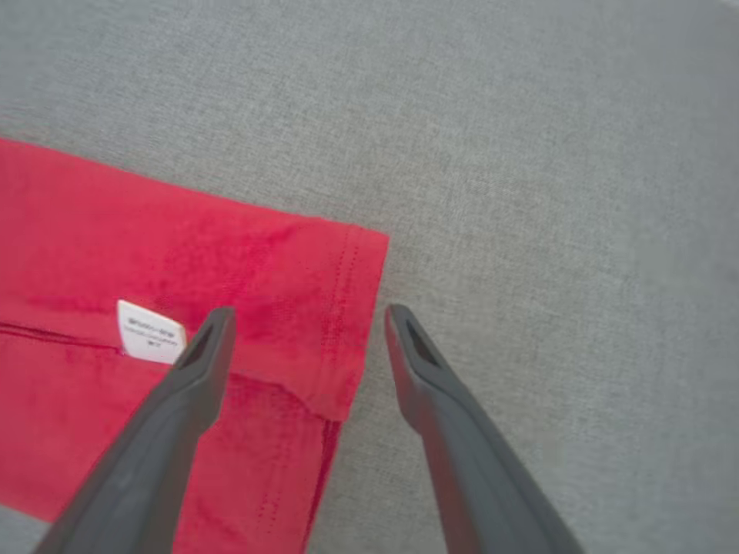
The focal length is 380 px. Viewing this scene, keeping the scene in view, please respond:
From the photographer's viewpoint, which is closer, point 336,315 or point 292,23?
point 336,315

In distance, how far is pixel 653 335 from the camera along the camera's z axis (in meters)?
0.189

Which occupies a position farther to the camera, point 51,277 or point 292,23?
point 292,23

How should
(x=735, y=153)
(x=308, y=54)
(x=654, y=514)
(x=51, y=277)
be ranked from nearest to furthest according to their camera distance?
(x=51, y=277)
(x=654, y=514)
(x=308, y=54)
(x=735, y=153)

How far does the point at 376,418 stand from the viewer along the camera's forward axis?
0.158m

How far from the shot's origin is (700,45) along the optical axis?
275mm

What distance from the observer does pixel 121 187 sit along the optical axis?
0.159 meters

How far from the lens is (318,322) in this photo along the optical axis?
0.153 m

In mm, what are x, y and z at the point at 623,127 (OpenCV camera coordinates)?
(139, -83, 227)

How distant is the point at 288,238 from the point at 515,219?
0.110 m

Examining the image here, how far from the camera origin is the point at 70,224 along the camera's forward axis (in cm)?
15.0

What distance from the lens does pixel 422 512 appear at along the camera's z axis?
15.0 centimetres

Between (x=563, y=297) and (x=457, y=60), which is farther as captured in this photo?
(x=457, y=60)

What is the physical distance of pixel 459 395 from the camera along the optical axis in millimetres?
80

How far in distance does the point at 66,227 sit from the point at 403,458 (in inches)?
7.00

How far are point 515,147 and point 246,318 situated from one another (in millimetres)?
161

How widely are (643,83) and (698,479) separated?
21.8 centimetres

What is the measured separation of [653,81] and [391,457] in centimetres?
26.7

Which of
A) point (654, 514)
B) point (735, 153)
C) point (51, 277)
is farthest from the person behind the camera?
point (735, 153)

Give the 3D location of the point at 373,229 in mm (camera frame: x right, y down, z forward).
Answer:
(1, -22, 179)

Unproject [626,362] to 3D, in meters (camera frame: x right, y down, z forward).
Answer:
(0.117, 0.040, 0.182)

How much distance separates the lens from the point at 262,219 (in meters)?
0.166

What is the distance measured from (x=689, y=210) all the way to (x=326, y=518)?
0.788 feet
